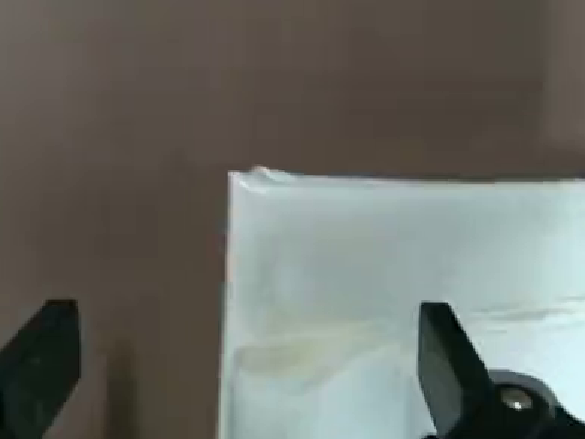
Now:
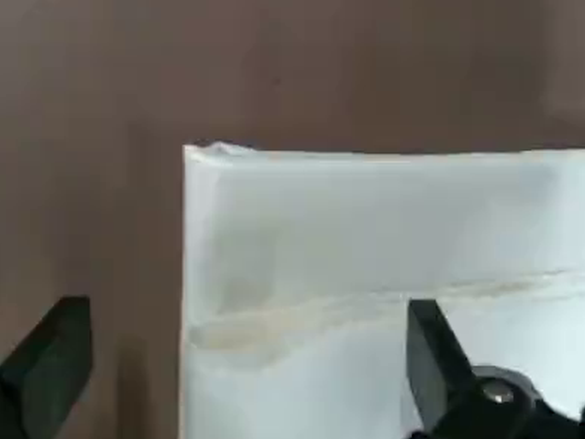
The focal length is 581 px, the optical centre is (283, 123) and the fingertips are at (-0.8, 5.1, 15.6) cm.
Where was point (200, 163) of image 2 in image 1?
[244, 188]
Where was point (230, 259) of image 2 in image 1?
[270, 283]
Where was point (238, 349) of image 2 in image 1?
[279, 370]
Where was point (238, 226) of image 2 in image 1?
[276, 250]
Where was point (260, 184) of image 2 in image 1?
[295, 209]
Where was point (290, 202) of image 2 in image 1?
[323, 227]
